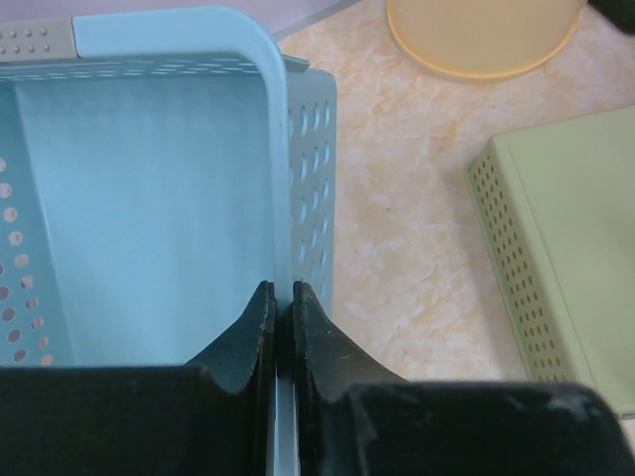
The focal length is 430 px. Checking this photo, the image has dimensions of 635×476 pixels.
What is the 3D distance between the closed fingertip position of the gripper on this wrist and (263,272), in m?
0.066

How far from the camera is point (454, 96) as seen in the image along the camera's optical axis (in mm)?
555

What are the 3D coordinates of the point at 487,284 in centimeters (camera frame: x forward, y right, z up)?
(47.8, 18.3, -5.0)

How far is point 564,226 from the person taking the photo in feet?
1.332

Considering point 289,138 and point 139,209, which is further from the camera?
point 139,209

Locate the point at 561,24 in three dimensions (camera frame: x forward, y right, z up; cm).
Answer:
(50.6, 27.7, 24.4)

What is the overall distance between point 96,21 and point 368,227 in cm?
41.6

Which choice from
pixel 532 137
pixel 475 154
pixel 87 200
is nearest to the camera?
pixel 87 200

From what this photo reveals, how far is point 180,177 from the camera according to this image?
0.205 m

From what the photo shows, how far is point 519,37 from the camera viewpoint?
496 millimetres

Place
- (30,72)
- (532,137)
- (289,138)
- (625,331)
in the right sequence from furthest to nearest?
(532,137) → (625,331) → (30,72) → (289,138)

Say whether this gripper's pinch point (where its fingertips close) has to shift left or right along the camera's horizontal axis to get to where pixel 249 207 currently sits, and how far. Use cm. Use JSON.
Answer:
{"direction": "left", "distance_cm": 2.1}

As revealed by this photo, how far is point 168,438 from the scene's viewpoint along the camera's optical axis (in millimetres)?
30

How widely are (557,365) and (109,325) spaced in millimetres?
369

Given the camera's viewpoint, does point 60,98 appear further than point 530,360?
No

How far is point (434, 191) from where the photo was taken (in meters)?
0.518

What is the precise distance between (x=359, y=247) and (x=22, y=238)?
13.94 inches

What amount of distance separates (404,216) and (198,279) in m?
0.336

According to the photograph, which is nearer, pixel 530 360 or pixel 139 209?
pixel 139 209

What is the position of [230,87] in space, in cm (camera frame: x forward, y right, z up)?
(18.3, -3.8, 6.5)

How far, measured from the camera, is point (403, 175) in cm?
52.9

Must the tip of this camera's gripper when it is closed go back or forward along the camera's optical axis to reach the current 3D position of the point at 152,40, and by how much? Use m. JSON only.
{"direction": "back", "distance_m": 0.034}

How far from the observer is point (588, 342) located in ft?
1.223

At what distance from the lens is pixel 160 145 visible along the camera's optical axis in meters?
0.201

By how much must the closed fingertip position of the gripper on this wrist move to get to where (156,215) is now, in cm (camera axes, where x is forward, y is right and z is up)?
(6.5, -7.2, 3.1)

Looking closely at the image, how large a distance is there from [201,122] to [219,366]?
5.66 inches

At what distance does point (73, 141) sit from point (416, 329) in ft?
1.240
